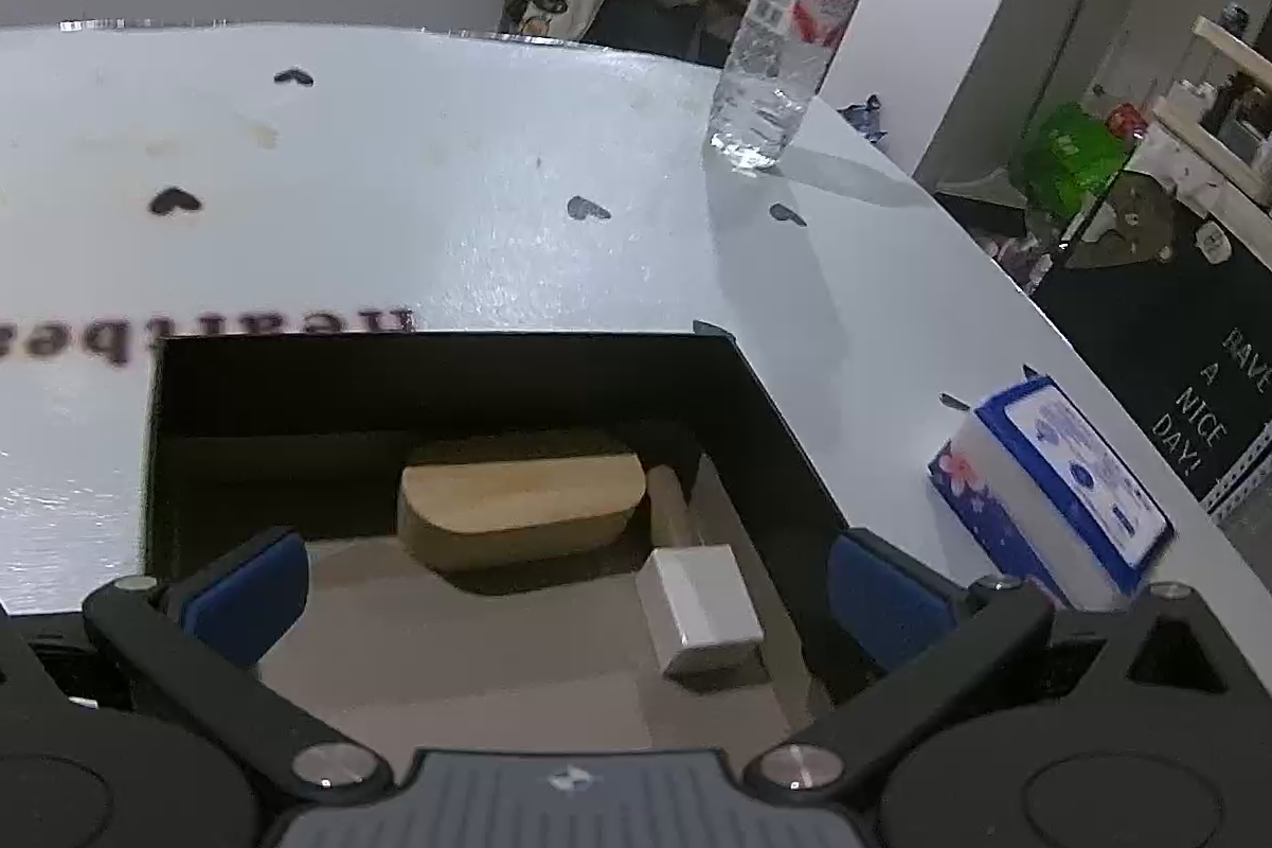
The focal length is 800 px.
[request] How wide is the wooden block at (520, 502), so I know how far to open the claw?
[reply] approximately 1.8 inches
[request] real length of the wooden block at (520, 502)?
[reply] approximately 3.5 inches
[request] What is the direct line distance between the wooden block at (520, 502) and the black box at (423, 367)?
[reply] approximately 2.1 inches
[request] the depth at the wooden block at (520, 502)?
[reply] approximately 10.1 inches
